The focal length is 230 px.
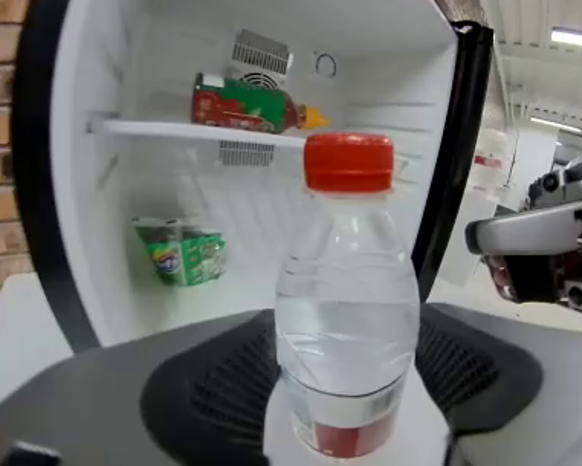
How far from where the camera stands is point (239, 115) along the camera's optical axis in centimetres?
22.3

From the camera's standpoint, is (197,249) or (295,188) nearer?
(197,249)

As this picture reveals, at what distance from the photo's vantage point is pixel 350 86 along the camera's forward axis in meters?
0.36

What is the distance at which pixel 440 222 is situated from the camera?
296mm

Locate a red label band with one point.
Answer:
(347,433)

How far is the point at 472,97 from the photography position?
0.712 feet

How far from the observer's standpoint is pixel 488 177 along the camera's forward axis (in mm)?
1125

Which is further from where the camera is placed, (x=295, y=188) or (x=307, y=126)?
(x=295, y=188)

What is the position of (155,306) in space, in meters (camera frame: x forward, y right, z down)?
(0.263, -0.161, 0.089)

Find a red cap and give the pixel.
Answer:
(347, 162)

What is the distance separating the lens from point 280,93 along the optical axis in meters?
0.24

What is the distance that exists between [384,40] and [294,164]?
0.26 m

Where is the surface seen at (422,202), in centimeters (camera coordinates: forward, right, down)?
(30.0, 19.2, -4.1)

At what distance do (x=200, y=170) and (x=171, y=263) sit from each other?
0.423ft

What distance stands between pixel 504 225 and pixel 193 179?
1.138 feet

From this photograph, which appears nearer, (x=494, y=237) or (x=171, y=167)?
(x=494, y=237)

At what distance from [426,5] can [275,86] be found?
0.767 ft

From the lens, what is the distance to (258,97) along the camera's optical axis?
0.23 metres

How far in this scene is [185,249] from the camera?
0.939 feet
